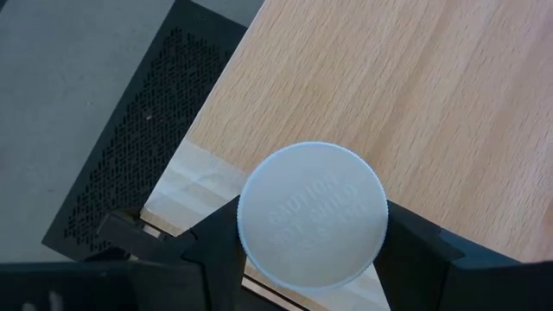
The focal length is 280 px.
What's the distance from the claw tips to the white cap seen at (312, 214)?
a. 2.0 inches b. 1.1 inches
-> b. 1.1 inches
